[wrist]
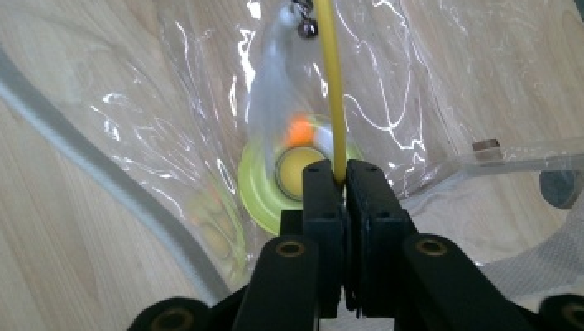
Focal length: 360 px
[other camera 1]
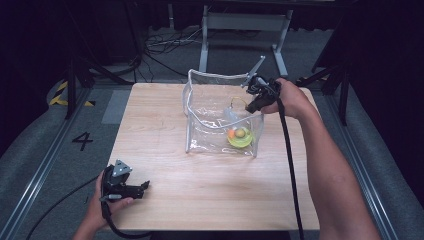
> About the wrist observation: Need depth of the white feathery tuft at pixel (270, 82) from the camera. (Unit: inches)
The estimated depth of the white feathery tuft at pixel (270, 82) from the camera is 11.5 inches.
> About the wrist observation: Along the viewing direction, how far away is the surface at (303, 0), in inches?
The surface at (303, 0) has a depth from the camera of 11.5 inches.
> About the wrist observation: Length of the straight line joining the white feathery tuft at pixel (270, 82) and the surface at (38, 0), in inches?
The distance from the white feathery tuft at pixel (270, 82) to the surface at (38, 0) is 7.3 inches.
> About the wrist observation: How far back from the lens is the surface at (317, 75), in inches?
The distance from the camera to the surface at (317, 75) is 11.6 inches.
